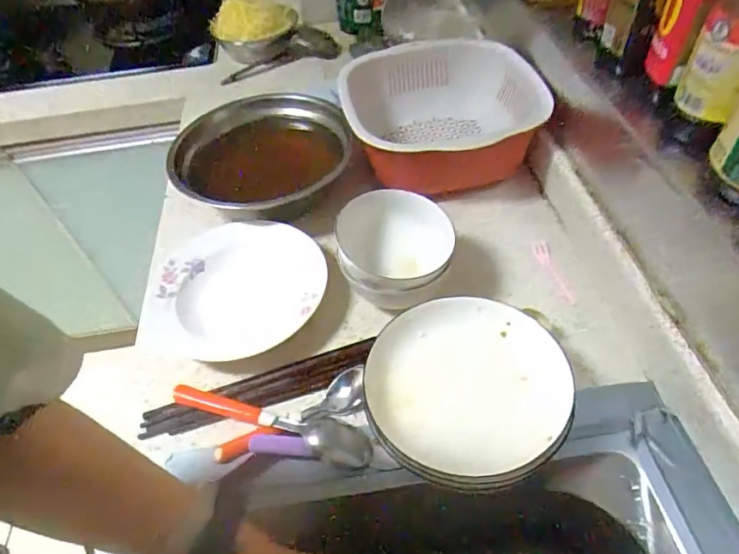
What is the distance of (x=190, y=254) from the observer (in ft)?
1.979

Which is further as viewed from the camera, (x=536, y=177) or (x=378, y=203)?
(x=536, y=177)

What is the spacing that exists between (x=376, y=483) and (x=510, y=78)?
59.3 centimetres

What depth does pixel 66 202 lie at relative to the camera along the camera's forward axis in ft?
3.615

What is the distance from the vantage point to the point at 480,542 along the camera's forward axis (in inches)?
17.78

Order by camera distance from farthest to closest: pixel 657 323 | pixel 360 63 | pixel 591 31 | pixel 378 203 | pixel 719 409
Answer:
pixel 360 63 > pixel 591 31 > pixel 378 203 > pixel 657 323 > pixel 719 409

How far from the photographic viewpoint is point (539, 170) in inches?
25.97

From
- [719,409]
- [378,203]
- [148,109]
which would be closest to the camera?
[719,409]

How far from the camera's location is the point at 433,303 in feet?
1.655

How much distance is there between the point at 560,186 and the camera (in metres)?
0.638

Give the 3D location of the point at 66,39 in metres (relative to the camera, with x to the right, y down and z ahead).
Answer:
(-0.665, -0.523, 1.095)

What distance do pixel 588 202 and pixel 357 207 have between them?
27.8 centimetres

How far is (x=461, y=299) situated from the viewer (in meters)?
0.504

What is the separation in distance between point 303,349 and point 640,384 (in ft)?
1.101

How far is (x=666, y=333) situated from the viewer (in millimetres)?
458

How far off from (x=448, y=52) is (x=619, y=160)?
0.323 meters

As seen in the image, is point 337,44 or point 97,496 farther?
point 337,44

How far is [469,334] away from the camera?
0.490 metres

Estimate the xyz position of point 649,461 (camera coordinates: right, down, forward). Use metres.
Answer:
(0.240, 0.159, 0.429)

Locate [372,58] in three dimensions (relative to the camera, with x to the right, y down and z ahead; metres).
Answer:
(0.005, -0.320, 0.731)

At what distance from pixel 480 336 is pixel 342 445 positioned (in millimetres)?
167

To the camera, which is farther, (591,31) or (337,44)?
(337,44)

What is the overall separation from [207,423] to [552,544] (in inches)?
13.15
